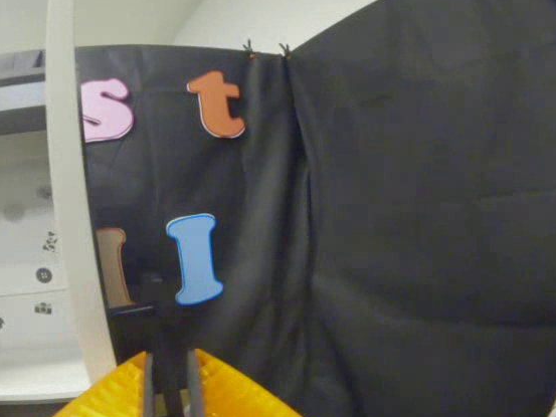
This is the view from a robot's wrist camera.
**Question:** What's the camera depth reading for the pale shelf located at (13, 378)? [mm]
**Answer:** 103

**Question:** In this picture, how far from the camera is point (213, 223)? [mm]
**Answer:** 277

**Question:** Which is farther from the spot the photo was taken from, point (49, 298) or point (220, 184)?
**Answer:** point (220, 184)

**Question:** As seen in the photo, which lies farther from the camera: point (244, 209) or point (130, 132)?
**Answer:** point (244, 209)

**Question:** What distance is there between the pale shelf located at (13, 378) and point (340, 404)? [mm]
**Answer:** 310

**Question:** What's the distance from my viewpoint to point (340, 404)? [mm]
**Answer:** 291

